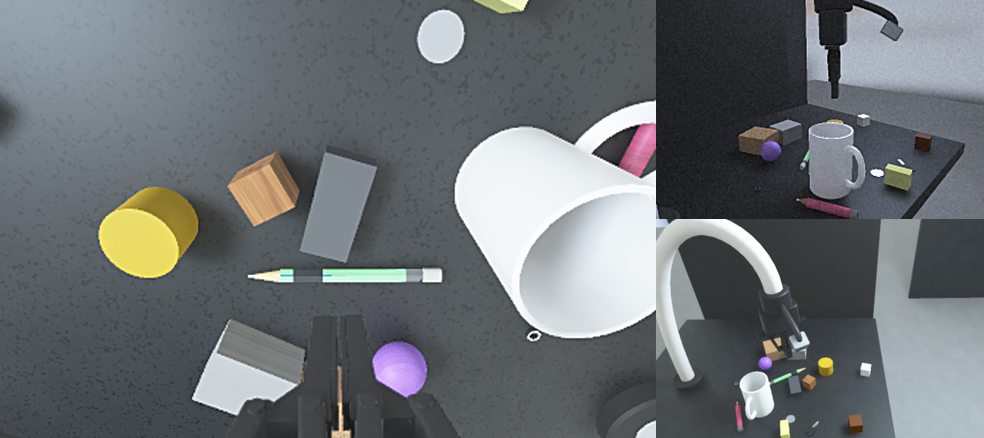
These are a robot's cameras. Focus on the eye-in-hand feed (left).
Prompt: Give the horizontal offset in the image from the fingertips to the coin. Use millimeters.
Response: Laterally, the coin lies away from the gripper tips by 59 mm right.

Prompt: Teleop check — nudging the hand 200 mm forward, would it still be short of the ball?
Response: no

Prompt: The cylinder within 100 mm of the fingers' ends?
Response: no

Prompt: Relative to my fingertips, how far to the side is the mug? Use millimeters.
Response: Taken left-right from the claw, the mug is located 144 mm right.

